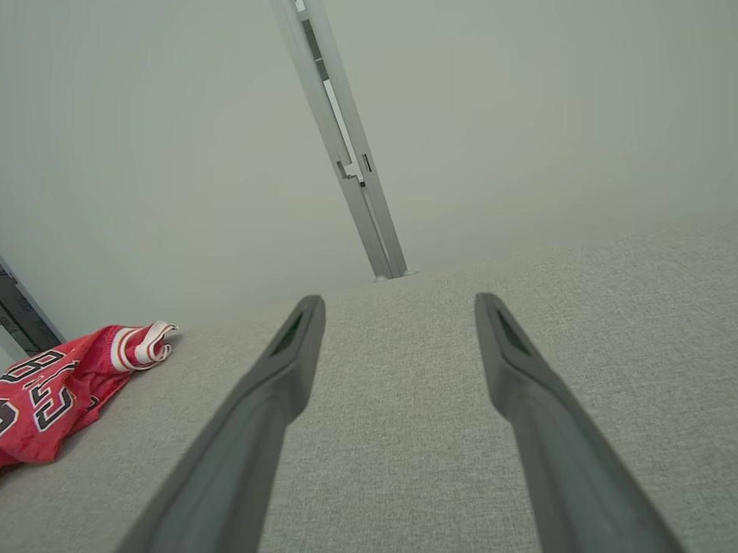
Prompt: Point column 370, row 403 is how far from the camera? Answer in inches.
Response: The camera is 12.1 in from point column 370, row 403.

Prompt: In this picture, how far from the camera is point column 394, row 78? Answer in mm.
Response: I'd estimate 656 mm.

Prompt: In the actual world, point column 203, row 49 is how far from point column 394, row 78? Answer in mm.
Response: Somewhere around 354 mm.

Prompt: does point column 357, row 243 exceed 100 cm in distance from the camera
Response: No.

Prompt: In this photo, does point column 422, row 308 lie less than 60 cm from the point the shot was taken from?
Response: Yes.

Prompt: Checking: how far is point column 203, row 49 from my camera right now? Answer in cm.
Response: Estimated at 69.0 cm.

